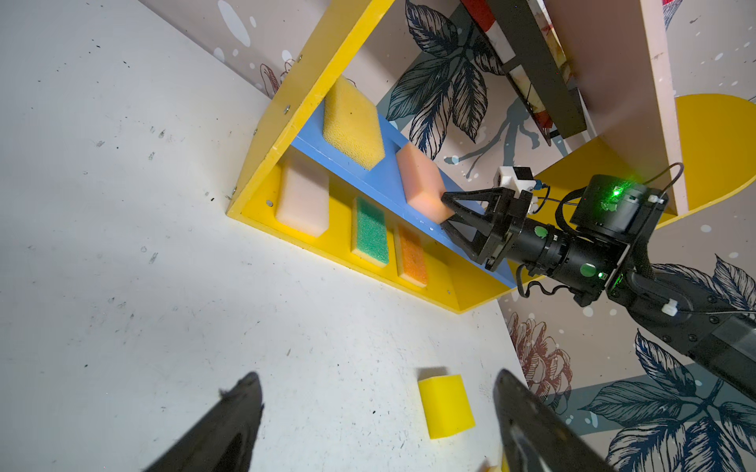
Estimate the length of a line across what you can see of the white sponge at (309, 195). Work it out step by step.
True size ≈ 7.3 cm
Opposite edges: (280, 191), (328, 199)
Size in the image = √((328 - 280)² + (199 - 191)²) = 49 px
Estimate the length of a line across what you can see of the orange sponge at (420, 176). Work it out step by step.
True size ≈ 11.5 cm
Opposite edges: (410, 142), (434, 222)
Size in the image = √((434 - 410)² + (222 - 142)²) = 84 px
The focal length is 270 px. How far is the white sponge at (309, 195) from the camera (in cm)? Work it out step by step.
Distance from the camera = focal length × true size / size in the image = 270 × 7.3 / 49 = 40.2 cm
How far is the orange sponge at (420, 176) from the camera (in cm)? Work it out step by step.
Distance from the camera = focal length × true size / size in the image = 270 × 11.5 / 84 = 37.0 cm
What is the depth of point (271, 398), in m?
0.26
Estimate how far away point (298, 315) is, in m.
0.33
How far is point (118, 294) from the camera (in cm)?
22.0
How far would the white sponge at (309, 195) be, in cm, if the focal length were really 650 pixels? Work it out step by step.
Distance from the camera = focal length × true size / size in the image = 650 × 7.3 / 49 = 96.8 cm
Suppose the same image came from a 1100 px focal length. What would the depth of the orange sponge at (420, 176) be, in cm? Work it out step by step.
Distance from the camera = focal length × true size / size in the image = 1100 × 11.5 / 84 = 150.6 cm
